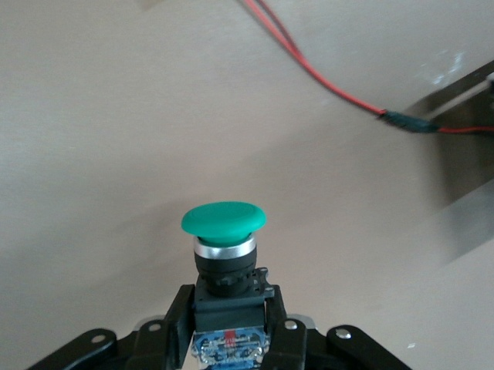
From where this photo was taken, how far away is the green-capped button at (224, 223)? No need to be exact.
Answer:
0.13 m
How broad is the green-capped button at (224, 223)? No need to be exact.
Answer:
0.04 m
